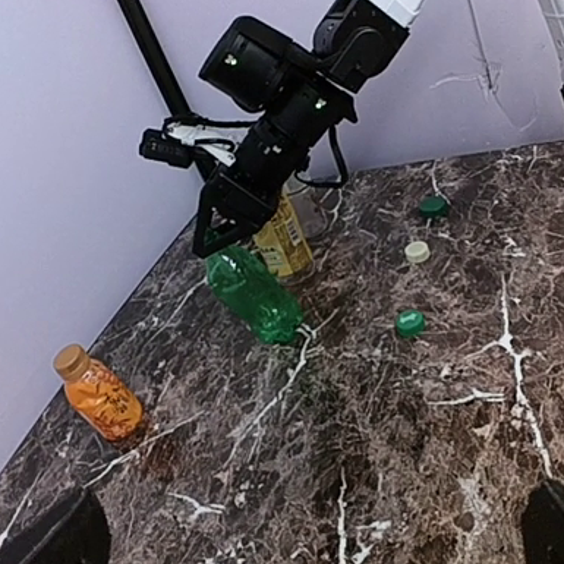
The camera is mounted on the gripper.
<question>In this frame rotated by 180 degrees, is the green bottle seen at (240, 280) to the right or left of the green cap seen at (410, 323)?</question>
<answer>Right</answer>
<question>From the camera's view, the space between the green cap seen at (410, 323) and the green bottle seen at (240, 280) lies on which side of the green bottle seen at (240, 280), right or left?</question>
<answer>Right</answer>
